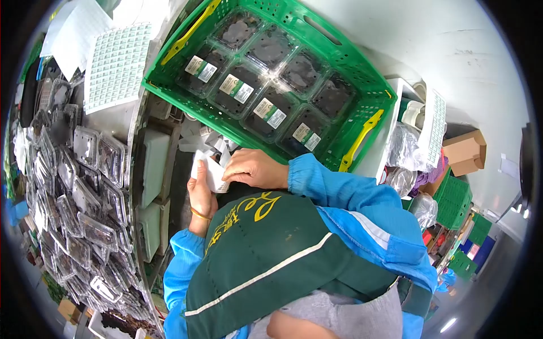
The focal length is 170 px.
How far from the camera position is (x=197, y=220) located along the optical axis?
1.065 ft

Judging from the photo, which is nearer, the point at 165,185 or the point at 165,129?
the point at 165,129

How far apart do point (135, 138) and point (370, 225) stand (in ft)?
1.89

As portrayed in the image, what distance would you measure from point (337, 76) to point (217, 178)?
520 mm

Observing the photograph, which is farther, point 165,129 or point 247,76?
point 165,129

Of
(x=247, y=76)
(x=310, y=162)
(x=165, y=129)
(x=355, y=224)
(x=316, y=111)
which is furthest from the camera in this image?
(x=165, y=129)

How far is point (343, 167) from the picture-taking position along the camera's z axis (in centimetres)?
48.2

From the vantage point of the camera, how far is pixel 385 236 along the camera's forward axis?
0.403ft

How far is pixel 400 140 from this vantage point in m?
0.42

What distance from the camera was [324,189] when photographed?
32.5 cm

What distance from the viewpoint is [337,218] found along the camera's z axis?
21.0cm

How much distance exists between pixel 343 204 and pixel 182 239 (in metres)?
0.34

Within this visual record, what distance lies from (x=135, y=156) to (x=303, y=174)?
495mm

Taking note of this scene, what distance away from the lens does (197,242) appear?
313mm

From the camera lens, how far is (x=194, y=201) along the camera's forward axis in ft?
1.09

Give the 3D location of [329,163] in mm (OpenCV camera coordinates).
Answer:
(214, -13, 591)

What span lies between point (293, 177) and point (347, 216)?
0.15 m

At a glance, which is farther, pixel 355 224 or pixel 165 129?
pixel 165 129

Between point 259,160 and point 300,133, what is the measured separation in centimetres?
26.8

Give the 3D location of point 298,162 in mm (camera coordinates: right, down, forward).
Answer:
(59, -9, 349)

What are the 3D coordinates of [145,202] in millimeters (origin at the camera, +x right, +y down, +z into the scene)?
(-536, 153, 604)

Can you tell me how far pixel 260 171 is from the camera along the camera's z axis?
0.32m

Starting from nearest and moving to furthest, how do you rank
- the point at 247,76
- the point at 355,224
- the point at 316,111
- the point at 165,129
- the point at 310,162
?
the point at 355,224 → the point at 310,162 → the point at 247,76 → the point at 316,111 → the point at 165,129
